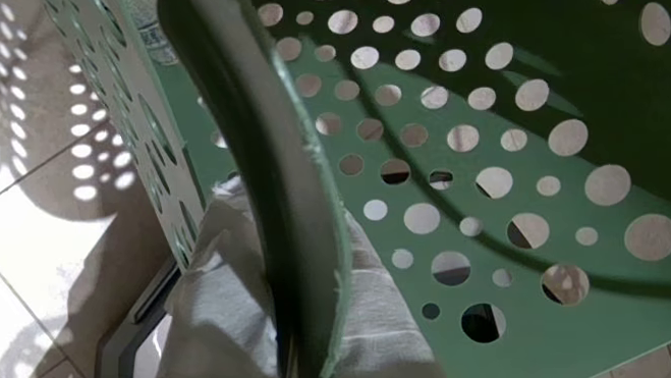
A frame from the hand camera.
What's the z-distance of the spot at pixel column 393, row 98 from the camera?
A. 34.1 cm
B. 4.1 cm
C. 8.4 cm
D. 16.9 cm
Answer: A
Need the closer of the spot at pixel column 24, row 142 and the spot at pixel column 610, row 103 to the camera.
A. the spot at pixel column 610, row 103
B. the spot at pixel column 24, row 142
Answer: A
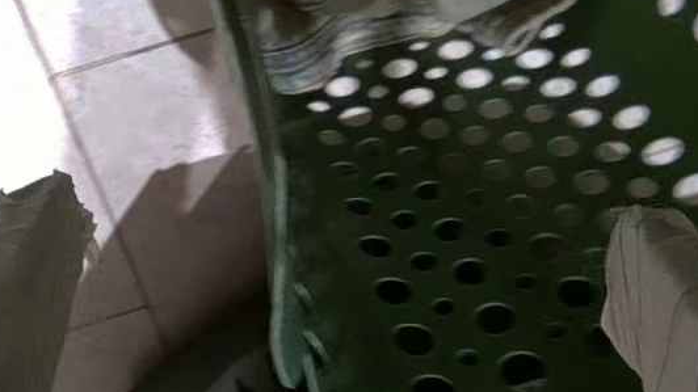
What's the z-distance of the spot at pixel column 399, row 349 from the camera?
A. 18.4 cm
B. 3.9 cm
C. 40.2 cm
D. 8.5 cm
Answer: C
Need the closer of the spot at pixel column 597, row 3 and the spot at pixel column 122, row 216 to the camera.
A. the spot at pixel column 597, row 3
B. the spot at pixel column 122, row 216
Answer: A
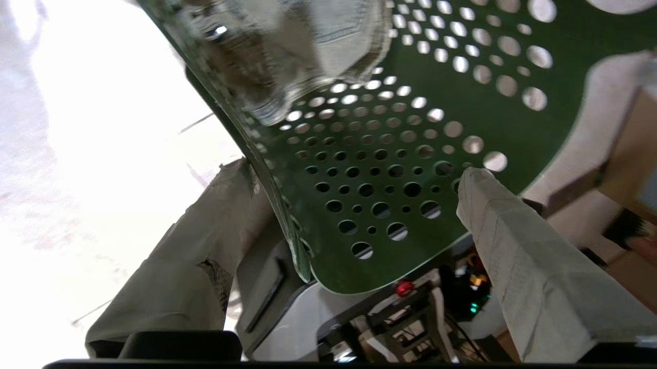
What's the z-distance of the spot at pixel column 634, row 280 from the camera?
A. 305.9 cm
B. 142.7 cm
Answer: B
